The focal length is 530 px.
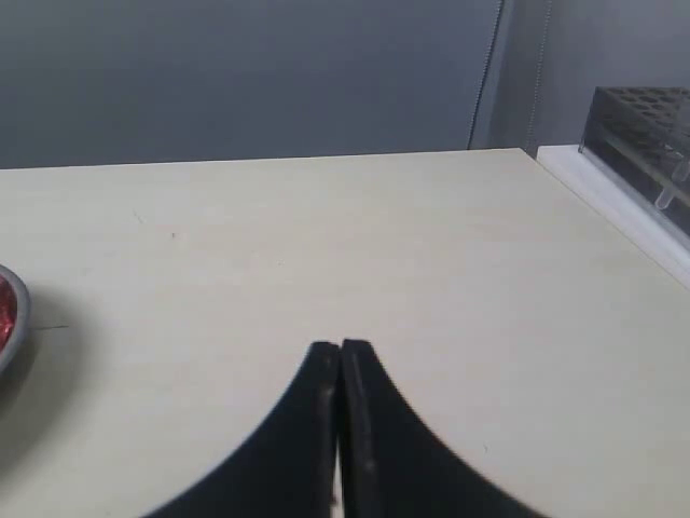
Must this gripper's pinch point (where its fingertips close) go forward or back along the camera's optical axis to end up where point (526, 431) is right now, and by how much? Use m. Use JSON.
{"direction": "forward", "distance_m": 0.214}

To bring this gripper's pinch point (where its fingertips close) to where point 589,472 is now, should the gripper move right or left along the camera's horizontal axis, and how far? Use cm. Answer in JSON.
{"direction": "right", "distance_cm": 14.3}

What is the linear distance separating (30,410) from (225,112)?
0.620 meters

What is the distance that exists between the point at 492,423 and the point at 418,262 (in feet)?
0.576

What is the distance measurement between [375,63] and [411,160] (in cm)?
29.6

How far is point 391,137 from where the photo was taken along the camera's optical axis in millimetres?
968

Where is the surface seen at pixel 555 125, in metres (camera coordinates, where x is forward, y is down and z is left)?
(0.918, -0.191, -0.364)

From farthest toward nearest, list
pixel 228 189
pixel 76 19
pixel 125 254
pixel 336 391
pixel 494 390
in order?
1. pixel 76 19
2. pixel 228 189
3. pixel 125 254
4. pixel 494 390
5. pixel 336 391

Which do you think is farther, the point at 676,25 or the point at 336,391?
the point at 676,25

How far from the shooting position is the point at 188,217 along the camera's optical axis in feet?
1.779

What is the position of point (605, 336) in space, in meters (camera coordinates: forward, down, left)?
(0.410, 0.076, -0.200)

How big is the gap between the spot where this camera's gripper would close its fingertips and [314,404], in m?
0.034

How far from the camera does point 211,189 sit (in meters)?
0.594

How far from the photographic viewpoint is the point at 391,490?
0.064 m

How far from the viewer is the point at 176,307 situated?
16.73 inches

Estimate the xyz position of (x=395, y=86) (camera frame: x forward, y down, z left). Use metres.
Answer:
(0.923, -0.260, -0.090)

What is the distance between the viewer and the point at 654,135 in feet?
1.769

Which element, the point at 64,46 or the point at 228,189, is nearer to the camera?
the point at 228,189

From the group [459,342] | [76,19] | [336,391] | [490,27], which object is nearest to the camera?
[336,391]

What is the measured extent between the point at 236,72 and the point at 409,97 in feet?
0.985

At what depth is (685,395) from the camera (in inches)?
14.27

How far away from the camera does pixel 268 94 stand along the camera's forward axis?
875mm

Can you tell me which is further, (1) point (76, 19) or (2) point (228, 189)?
(1) point (76, 19)

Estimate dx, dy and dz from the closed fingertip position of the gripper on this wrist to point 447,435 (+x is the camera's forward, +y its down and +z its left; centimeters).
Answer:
(21.0, 9.1, -6.5)

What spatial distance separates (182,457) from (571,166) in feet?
1.767

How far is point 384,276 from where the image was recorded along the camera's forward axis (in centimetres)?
46.6

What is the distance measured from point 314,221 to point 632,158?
347 millimetres
